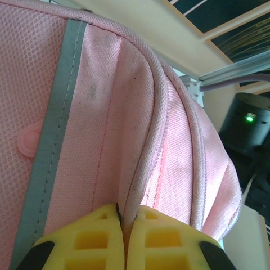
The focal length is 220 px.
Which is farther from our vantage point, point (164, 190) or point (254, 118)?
point (254, 118)

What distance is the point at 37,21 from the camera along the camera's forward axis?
104 millimetres

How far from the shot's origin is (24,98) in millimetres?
105

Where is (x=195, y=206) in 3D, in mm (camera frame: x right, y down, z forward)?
(29, 35, 109)

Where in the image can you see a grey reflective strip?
[50,146]

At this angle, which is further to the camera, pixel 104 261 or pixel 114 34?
pixel 114 34

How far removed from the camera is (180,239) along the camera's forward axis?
6.7 centimetres

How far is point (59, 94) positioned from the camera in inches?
4.04

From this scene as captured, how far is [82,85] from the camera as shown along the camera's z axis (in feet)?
0.348

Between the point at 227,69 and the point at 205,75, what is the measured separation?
0.080 meters

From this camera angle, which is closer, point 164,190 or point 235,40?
point 164,190

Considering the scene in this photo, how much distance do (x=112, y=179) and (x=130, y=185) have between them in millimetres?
21

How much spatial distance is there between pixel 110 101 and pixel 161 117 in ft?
0.097

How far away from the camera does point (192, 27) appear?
0.571m

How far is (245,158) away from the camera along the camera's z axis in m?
0.280

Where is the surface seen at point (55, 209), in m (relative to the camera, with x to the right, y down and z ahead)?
(-0.036, 0.033, 0.098)

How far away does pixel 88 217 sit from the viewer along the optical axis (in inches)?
3.06

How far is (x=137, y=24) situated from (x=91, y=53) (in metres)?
0.466
